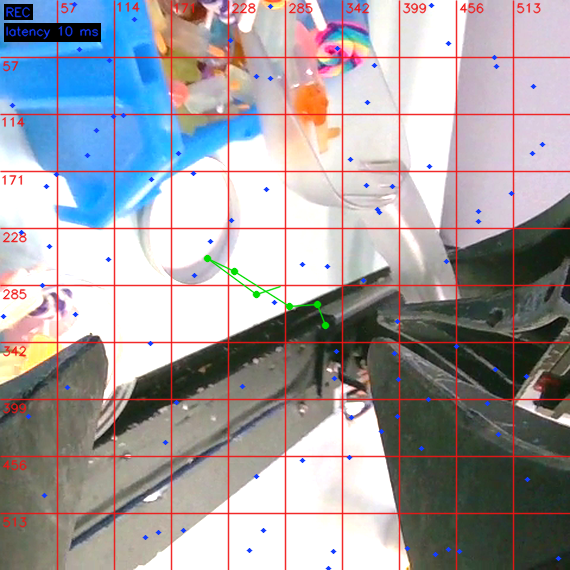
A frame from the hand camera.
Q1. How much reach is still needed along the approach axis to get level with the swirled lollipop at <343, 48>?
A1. approx. 0.111 m

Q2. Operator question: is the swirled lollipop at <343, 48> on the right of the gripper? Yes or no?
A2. yes

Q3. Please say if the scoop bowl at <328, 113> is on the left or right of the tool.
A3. right

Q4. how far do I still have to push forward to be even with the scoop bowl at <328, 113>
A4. approx. 0.103 m

